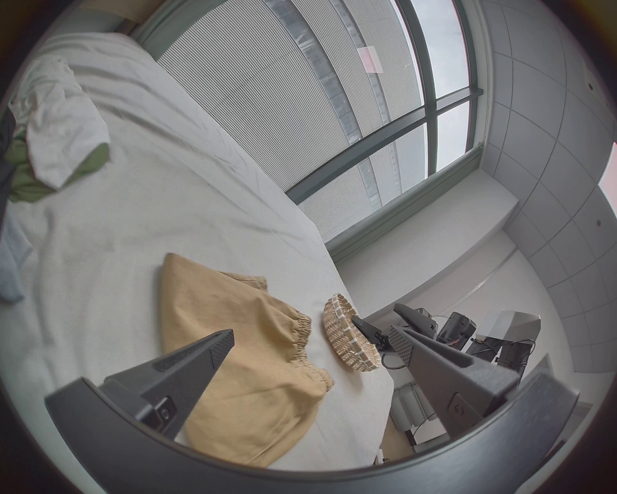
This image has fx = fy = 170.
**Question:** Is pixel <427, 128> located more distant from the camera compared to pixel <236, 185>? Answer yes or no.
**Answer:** yes

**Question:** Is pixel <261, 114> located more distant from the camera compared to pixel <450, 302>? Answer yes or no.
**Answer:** no

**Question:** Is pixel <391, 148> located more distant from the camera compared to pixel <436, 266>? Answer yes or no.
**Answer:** no

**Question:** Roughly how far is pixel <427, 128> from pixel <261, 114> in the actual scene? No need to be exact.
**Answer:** They're about 1.6 m apart.

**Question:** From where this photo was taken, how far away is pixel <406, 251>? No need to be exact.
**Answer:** Roughly 1.8 m from the viewpoint.

